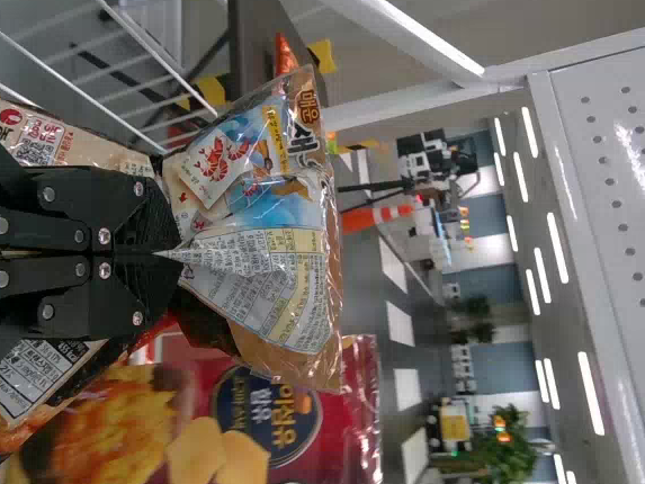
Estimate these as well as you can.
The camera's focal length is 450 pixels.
What distance is the perforated white panel near [629, 208] from the camera at?
Answer: It's about 12 inches away.
Report the depth value at point [193, 23].
Answer: 86 inches, roughly.
Depth to point [2, 226], please.
Answer: Estimated at 4 inches.
